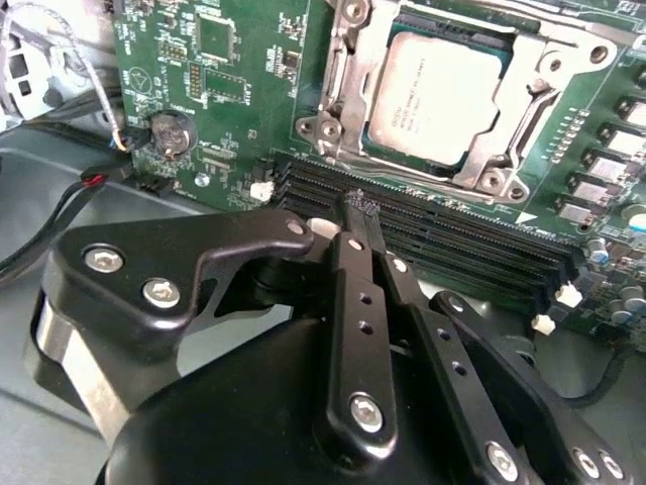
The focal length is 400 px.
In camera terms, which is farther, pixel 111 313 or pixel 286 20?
pixel 286 20

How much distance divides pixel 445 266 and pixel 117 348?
163 mm

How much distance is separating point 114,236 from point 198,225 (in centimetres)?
2.0

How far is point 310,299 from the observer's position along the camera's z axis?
0.368ft

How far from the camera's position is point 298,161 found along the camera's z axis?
0.612ft

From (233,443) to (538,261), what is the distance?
0.546 feet

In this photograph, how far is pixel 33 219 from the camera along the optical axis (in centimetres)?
19.7

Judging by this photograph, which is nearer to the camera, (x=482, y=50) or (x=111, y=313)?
(x=111, y=313)

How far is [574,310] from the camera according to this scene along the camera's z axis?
0.192m

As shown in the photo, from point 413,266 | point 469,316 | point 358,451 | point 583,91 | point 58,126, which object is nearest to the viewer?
point 358,451

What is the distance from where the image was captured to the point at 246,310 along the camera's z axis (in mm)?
106

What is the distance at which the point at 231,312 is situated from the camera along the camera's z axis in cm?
10.3

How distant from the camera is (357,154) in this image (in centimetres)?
17.3

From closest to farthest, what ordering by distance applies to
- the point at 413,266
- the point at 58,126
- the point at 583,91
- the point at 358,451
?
the point at 358,451 < the point at 583,91 < the point at 413,266 < the point at 58,126

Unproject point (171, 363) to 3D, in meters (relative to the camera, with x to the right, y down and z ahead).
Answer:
(-0.027, 0.022, 0.072)

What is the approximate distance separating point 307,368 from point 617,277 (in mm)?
167

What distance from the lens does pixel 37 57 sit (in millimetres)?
214

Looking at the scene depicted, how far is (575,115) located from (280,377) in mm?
141

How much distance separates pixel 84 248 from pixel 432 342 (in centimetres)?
7.3

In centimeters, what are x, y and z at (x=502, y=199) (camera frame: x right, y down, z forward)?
(7.7, -1.7, 17.0)

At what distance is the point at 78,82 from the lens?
224 mm

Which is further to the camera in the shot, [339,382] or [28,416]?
[28,416]

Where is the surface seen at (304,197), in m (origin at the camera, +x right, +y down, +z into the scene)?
(-0.009, -0.021, 0.197)
